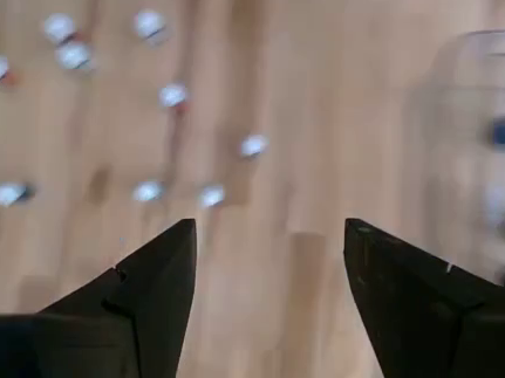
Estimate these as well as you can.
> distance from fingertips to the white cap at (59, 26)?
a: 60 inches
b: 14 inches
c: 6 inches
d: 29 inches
b: 14 inches
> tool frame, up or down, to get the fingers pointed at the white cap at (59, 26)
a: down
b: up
b: up
